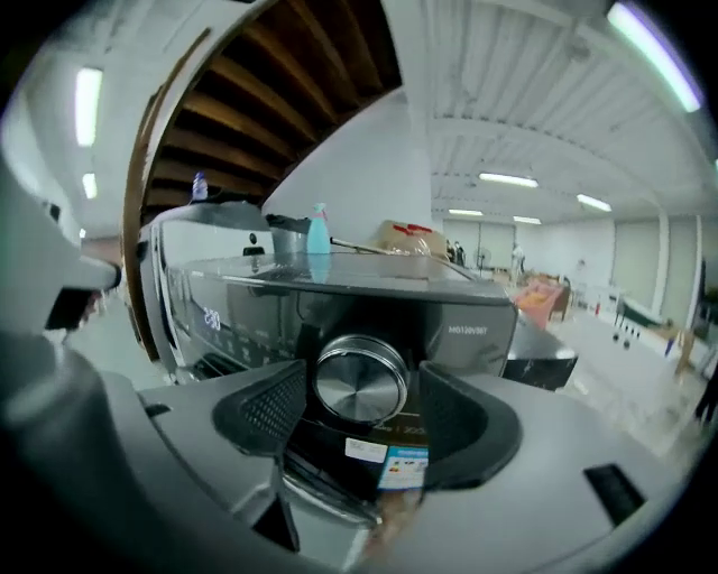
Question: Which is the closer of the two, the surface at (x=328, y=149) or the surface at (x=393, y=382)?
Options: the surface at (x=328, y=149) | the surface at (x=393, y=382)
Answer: the surface at (x=393, y=382)

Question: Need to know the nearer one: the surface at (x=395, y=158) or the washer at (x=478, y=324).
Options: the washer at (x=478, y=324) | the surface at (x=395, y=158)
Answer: the washer at (x=478, y=324)

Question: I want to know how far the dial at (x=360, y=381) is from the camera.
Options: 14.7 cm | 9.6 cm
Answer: 9.6 cm

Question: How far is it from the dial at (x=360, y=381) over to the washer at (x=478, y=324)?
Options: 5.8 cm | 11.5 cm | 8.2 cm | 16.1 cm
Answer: 8.2 cm

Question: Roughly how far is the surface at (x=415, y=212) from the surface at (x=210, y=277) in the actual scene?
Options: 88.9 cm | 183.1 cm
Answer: 183.1 cm

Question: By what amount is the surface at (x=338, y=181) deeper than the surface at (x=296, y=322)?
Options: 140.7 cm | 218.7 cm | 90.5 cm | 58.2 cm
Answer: 140.7 cm

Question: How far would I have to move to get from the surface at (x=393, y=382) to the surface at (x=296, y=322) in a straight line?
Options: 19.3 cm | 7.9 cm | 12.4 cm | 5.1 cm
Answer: 7.9 cm

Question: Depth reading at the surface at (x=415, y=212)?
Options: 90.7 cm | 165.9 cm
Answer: 165.9 cm

